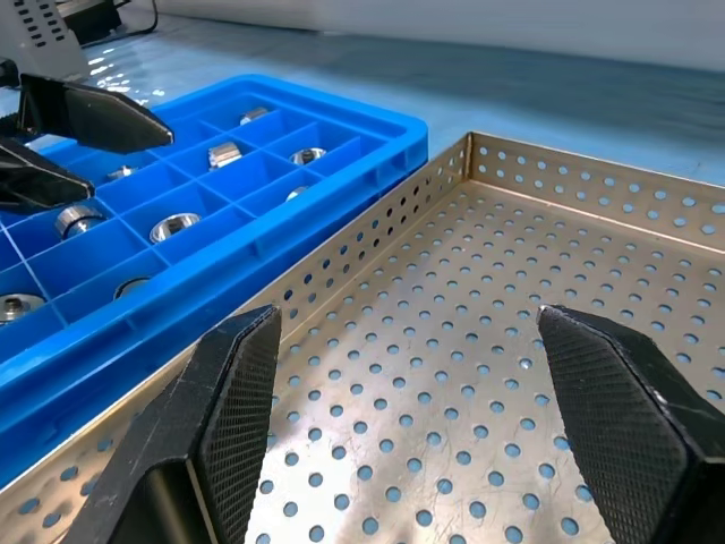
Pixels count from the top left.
Query: Is pixel (202, 171) out past 800 mm from the camera?
A: Yes B: No
Result: B
Query: What is the distance between the camera and pixel (48, 483)?
A: 37 mm B: 60 mm C: 99 mm D: 164 mm
Result: D
Query: what depth is pixel (257, 103) at
A: 801 mm B: 413 mm
Result: B
Query: I want to know how far pixel (134, 47) is from the camera.
A: 435 mm B: 807 mm C: 1497 mm
Result: B
Query: Of pixel (578, 425) and pixel (236, 281), which sits deeper in the scene?
A: pixel (578, 425) B: pixel (236, 281)
Result: B
Query: Need depth of pixel (241, 297) from the camera.
A: 111 mm B: 238 mm
Result: B
Query: How much is the distance from pixel (236, 281) to pixel (257, 103)?
A: 446 mm B: 248 mm
Result: B
